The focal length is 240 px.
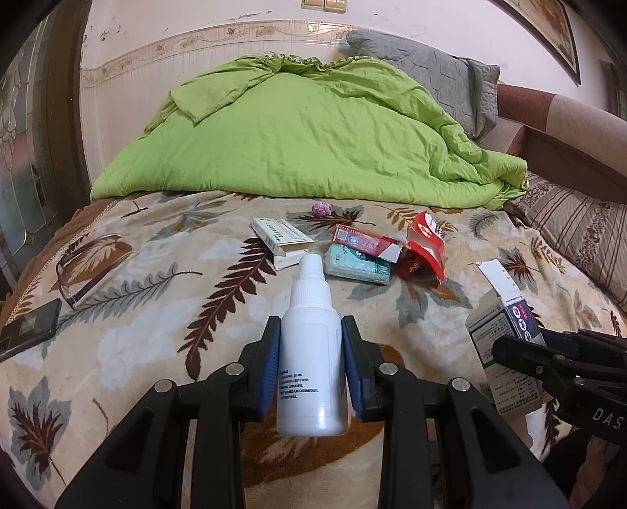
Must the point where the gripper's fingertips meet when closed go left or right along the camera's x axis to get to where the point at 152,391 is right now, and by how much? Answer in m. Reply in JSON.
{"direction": "left", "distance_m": 0.055}

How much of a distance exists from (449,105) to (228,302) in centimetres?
99.0

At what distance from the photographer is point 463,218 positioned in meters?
0.488

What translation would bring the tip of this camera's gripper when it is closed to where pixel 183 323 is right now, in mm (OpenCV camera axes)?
(-125, 26, 74)

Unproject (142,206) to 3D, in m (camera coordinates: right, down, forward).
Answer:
(-0.377, -0.120, 0.428)

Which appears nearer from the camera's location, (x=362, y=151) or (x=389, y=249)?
(x=389, y=249)

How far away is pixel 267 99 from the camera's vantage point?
1.679ft

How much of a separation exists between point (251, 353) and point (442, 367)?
17.7cm

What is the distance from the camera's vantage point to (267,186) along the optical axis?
483 mm

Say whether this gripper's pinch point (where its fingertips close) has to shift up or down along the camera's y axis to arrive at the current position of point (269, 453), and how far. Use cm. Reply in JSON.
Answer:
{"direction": "down", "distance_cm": 9.3}

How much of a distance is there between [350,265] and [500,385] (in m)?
0.203

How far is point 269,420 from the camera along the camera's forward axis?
0.140 meters

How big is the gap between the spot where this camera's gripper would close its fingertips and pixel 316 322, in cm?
2.7

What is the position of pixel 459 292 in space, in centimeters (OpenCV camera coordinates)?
(18.9, 4.1, 26.7)

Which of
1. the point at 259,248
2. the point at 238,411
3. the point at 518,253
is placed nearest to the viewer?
the point at 238,411

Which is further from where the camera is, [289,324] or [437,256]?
[437,256]

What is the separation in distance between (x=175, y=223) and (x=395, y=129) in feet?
1.986

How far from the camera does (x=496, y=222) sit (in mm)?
492

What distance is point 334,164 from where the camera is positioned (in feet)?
1.721

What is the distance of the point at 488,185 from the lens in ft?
1.778

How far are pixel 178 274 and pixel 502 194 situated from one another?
0.831 metres

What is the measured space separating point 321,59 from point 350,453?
1036mm

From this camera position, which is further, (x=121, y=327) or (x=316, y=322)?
(x=121, y=327)

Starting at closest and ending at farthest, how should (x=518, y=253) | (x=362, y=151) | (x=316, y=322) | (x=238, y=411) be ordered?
(x=238, y=411)
(x=316, y=322)
(x=518, y=253)
(x=362, y=151)

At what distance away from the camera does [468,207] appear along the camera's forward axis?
1.790 ft

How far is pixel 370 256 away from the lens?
0.289 m

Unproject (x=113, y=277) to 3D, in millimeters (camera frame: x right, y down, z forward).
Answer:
(-276, 23, 250)
